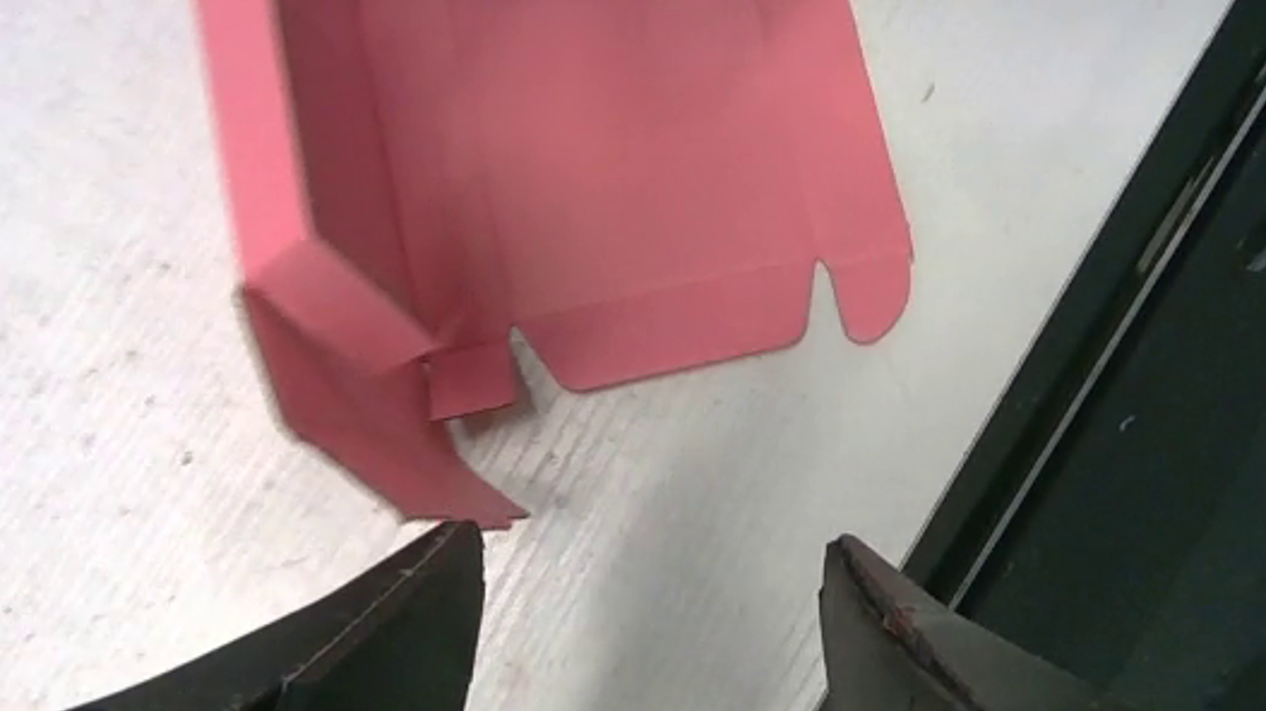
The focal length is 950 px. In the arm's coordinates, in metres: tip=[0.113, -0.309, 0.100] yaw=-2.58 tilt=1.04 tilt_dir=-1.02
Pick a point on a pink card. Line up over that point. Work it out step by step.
Pink card: pixel (558, 106)
Where the gripper would land: (658, 564)
Gap right in the image ≈ -0.028 m
Gap up in the image ≈ 0.118 m
Image right, in the arm's axes = (cos(yaw), sin(yaw)) = (cos(-2.58), sin(-2.58)) = (-0.846, -0.533)
Image up, in the arm's axes = (-sin(yaw), cos(yaw)) = (0.533, -0.846)
Move = gap right * image right + gap up * image up = -0.028 * (-0.846, -0.533) + 0.118 * (0.533, -0.846) = (0.087, -0.085) m
Target = tip + move = (0.113, -0.309) + (0.087, -0.085) = (0.200, -0.394) m
Length of the move = sqrt(0.087^2 + (-0.085)^2) = 0.122 m
Lined up before the move (within 0.02 m)? 0.122 >= 0.02, so no
